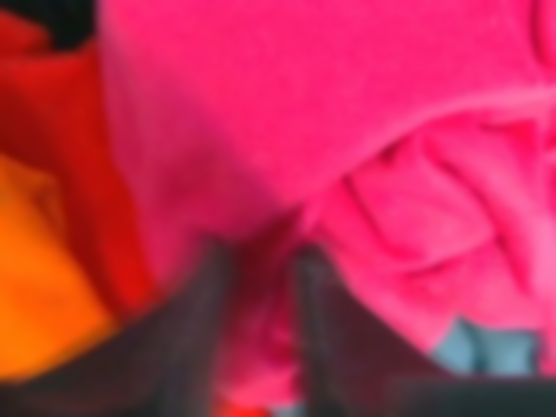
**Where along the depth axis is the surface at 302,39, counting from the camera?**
approx. 0.133m

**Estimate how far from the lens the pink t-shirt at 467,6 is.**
approx. 0.136m

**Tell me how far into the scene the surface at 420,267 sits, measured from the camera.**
approx. 0.150m

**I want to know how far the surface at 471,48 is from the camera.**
approx. 0.135m

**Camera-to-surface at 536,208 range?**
approx. 0.152m

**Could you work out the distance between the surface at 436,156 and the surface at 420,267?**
approx. 0.025m

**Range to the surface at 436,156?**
approx. 0.145m

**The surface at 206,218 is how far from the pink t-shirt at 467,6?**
approx. 0.069m

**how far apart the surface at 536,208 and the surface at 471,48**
approx. 0.041m

